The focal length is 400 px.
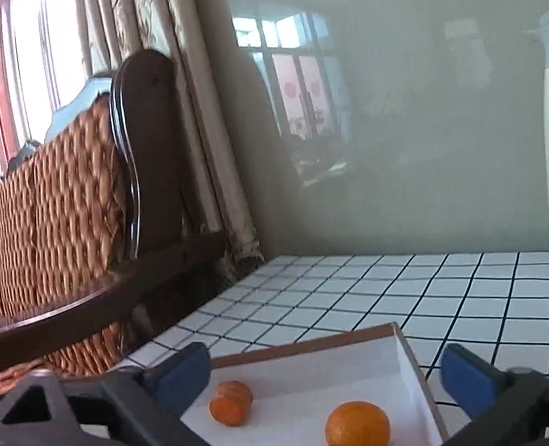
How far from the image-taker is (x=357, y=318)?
15.72 inches

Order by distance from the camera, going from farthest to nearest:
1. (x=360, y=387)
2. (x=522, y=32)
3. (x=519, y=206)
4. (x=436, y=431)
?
(x=519, y=206) → (x=522, y=32) → (x=360, y=387) → (x=436, y=431)

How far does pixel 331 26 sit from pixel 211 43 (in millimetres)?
244

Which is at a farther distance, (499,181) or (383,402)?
(499,181)

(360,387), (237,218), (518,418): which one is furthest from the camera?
(237,218)

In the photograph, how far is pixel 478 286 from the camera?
384mm

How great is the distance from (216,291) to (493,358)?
0.51 meters

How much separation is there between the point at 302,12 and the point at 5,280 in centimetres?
122.1

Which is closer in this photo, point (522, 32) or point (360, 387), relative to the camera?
point (360, 387)

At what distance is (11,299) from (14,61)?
3.926 feet

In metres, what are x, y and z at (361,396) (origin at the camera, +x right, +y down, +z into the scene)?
(0.061, 0.127, 0.271)

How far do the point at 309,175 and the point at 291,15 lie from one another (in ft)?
0.84

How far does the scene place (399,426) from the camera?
0.756 ft

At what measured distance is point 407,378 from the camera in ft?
0.83

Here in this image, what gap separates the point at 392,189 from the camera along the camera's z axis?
0.55 meters

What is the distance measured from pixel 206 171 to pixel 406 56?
1.254ft

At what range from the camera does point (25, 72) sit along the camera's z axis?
149.5cm

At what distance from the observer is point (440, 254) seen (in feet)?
1.62

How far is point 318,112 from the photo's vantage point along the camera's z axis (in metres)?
0.59

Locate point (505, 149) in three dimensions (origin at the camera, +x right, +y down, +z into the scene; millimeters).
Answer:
(283, -97, 436)

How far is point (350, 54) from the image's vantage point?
529 mm

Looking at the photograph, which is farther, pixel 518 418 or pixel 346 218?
pixel 346 218

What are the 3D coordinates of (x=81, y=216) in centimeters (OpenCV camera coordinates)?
(-35.9, -1.7, 68.8)
